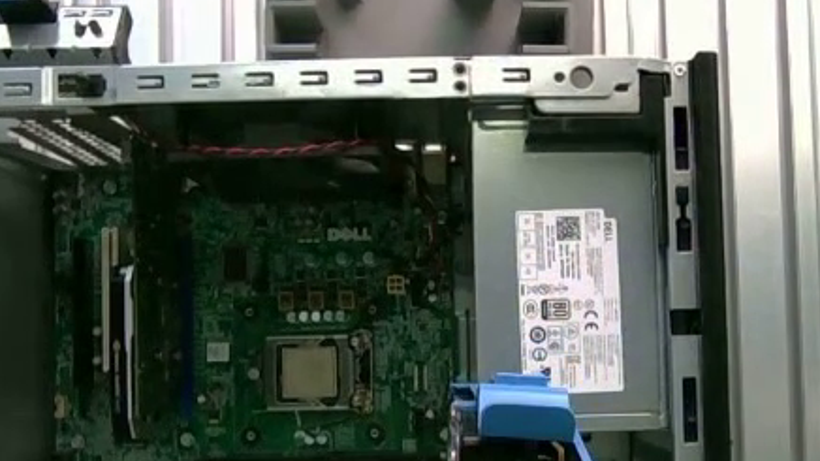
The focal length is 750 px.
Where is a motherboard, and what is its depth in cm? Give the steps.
Position in the image: (256, 350)
Opposite edges: (57, 365), (454, 365)
Apparent span = 454 - 57 = 397 px
Actual span ≈ 24.1 cm
Distance = focal length × actual span / apparent span = 750 × 24.1 / 397 = 45.5 cm
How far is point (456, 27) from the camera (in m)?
0.468
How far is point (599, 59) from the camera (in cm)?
30.2
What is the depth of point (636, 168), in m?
0.316
